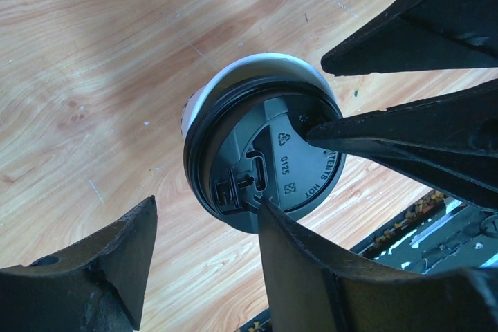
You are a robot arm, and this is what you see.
how far is the hand from the black lid at the finger tips
(in centimeters) 3.1 centimeters
